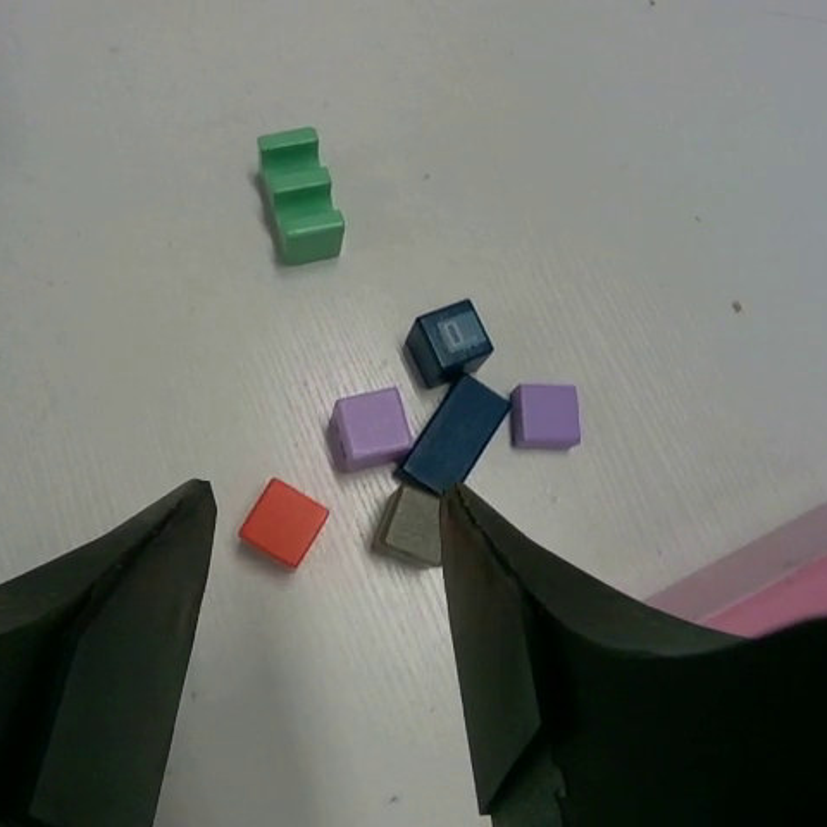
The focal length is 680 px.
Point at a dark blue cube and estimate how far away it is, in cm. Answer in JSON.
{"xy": [469, 414], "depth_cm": 32.6}
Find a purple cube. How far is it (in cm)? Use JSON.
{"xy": [543, 409], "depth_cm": 33.1}
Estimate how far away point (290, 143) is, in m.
0.337
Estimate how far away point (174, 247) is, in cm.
34.8
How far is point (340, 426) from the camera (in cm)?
30.5
